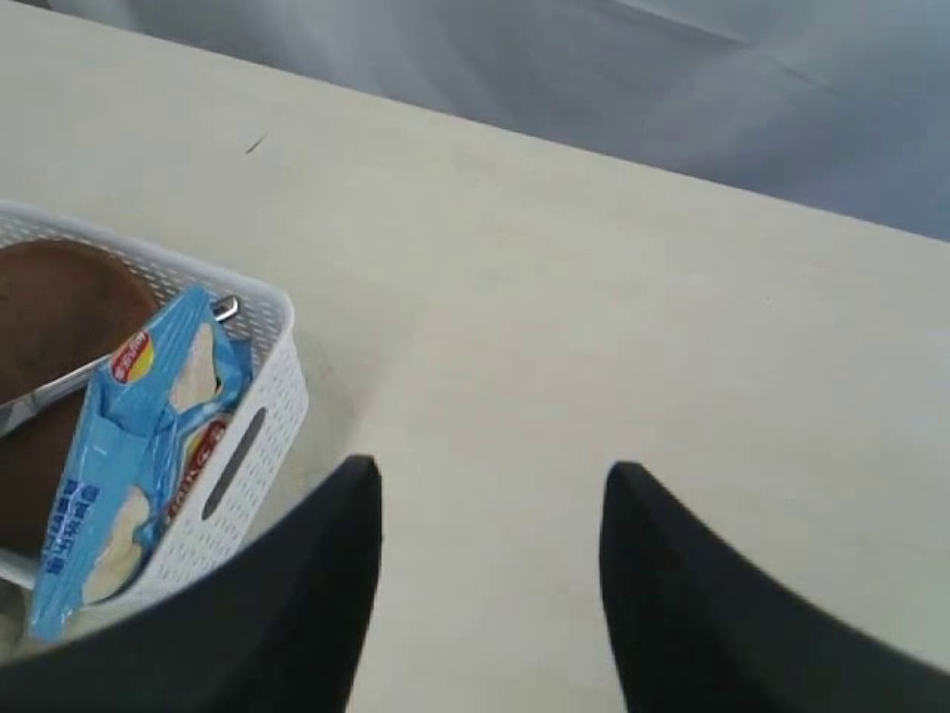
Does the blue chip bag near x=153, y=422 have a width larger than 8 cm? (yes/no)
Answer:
no
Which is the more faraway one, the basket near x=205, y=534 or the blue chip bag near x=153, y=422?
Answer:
the basket
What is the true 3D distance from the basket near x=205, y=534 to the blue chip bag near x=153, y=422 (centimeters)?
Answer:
6.6 cm
